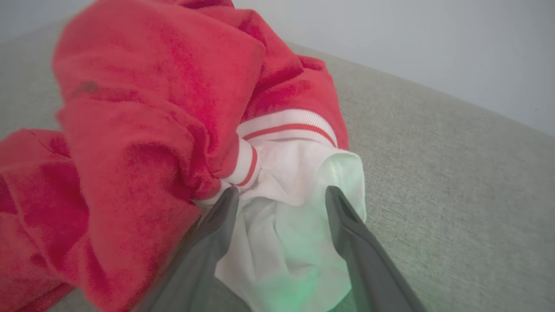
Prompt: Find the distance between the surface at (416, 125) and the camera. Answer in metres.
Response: 0.213 m

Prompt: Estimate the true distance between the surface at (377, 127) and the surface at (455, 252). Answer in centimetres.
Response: 11.5 cm

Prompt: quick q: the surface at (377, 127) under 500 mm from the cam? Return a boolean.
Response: True

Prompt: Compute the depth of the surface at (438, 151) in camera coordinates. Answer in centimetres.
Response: 19.0 cm

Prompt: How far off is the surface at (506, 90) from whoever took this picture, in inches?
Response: 12.4 in

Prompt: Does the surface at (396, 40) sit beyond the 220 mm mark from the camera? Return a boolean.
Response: True

